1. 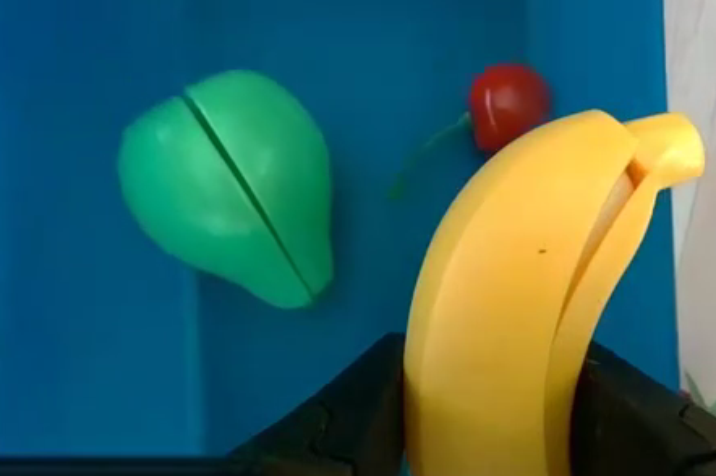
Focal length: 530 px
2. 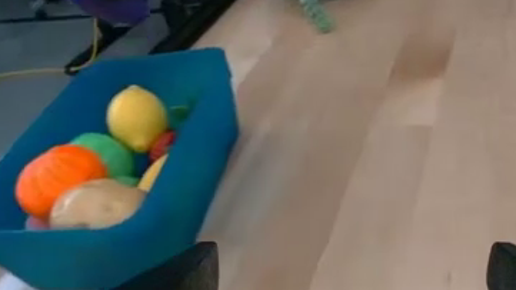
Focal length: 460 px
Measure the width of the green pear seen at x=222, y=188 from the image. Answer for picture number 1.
46 millimeters

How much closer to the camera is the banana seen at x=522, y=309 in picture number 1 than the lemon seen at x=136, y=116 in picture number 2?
269 millimeters

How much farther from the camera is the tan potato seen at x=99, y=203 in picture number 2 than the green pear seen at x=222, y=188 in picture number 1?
140 millimeters

